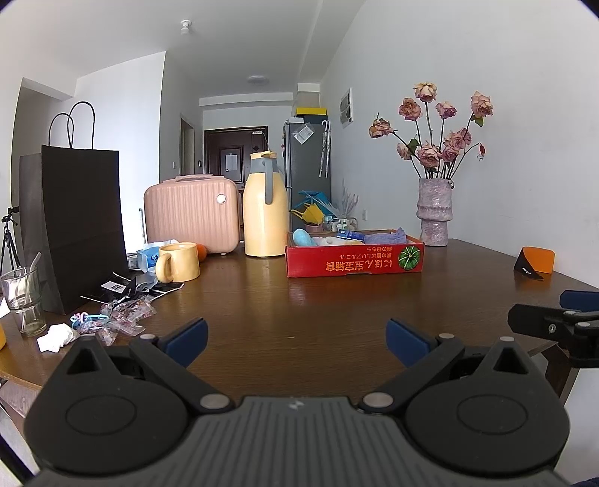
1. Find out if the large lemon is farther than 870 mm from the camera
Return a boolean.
No large lemon in this image.
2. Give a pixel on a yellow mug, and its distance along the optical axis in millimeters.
<178, 261>, 575 mm
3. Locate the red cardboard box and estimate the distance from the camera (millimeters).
<354, 261>, 600 mm
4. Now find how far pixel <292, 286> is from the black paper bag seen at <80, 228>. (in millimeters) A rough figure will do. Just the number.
456
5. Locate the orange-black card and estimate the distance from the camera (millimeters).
<533, 265>, 541 mm
